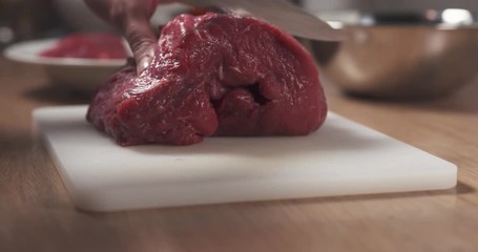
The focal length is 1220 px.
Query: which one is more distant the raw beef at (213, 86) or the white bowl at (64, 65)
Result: the white bowl
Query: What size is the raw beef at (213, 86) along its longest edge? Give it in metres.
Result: 0.20 m
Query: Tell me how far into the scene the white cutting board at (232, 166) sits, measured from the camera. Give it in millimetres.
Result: 970 mm
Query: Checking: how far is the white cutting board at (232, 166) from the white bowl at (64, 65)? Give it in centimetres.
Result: 42 cm
